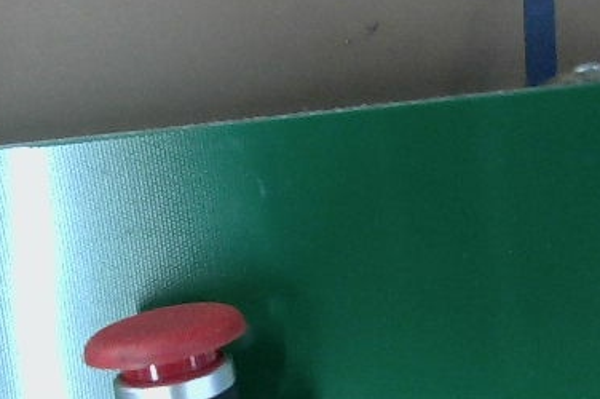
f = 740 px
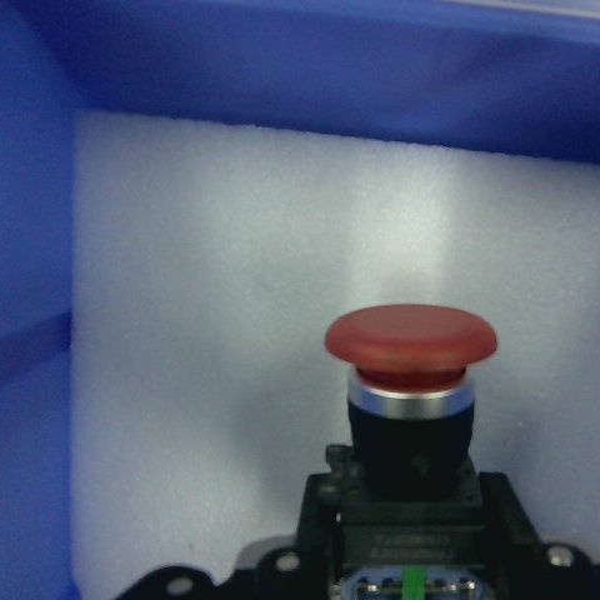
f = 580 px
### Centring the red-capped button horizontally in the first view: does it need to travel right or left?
right

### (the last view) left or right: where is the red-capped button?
right

